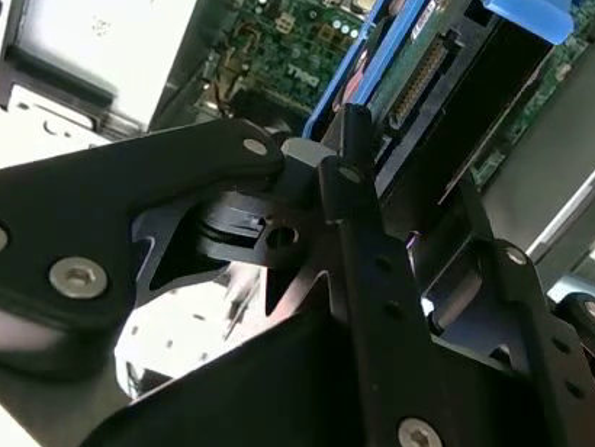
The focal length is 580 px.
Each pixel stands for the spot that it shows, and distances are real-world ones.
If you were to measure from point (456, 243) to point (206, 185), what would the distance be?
0.062m

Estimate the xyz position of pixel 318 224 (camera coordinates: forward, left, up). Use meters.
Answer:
(0.108, -0.004, 0.000)

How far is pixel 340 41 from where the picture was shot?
0.427 metres

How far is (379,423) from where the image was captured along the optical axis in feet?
0.214

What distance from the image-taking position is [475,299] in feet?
0.381

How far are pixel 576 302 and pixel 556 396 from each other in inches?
1.57

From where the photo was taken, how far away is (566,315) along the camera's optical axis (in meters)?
0.112

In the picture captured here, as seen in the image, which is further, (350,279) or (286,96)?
(286,96)

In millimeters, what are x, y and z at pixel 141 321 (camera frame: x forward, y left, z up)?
(638, 165, -104)

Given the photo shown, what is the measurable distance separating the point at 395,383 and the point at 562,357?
35mm

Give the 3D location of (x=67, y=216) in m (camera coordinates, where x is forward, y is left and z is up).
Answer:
(0.079, 0.030, 0.001)

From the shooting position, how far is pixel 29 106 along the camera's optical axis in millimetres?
318

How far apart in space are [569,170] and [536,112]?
0.360 feet

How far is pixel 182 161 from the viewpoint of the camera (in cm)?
9.9

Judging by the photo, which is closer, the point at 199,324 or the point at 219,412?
the point at 219,412

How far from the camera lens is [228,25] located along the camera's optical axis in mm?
435

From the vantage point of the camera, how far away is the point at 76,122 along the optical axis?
320 mm

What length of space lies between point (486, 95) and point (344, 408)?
0.083 metres

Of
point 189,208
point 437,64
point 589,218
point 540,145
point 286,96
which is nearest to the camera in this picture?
point 189,208

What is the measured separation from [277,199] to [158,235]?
0.023 m

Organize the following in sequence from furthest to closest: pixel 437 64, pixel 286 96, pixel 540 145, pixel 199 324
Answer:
pixel 199 324 → pixel 286 96 → pixel 540 145 → pixel 437 64

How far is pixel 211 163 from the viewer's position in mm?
102

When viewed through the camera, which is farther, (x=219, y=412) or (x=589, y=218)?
(x=589, y=218)
